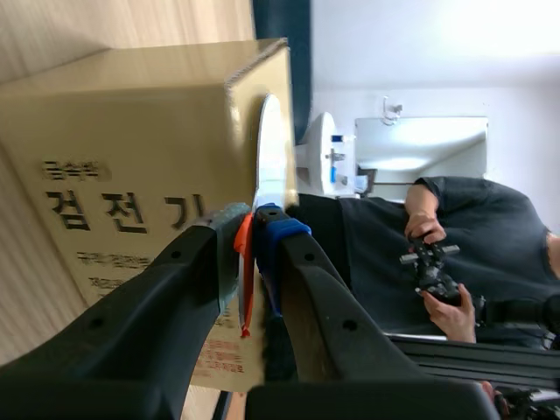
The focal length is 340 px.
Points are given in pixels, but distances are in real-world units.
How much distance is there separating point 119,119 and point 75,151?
2.6 cm

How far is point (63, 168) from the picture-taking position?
0.130 meters

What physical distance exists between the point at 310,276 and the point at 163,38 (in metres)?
0.243

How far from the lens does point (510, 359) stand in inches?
28.38

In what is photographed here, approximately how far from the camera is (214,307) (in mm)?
99

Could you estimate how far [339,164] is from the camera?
254.8 cm

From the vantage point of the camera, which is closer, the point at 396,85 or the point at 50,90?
the point at 50,90

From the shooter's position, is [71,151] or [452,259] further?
[452,259]

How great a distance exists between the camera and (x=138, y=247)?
0.145m

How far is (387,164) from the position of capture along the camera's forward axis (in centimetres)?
303.7

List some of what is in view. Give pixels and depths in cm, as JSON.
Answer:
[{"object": "disc", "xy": [269, 157], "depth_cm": 13.2}]

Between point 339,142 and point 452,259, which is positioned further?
point 339,142

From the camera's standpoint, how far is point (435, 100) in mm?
2448

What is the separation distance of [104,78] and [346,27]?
1.940m

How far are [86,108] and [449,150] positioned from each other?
3.013 m

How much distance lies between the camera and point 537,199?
7.597 ft

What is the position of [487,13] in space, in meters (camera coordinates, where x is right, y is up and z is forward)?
(0.973, 0.934, 1.623)

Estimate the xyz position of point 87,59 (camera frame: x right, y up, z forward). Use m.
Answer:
(-0.099, 0.074, 0.169)
